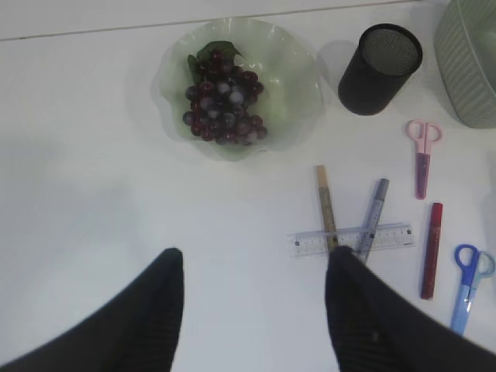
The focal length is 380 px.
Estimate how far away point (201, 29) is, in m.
0.55
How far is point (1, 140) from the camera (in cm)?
52.7
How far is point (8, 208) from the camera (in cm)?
49.6
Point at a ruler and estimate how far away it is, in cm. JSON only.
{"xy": [304, 244], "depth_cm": 49.7}
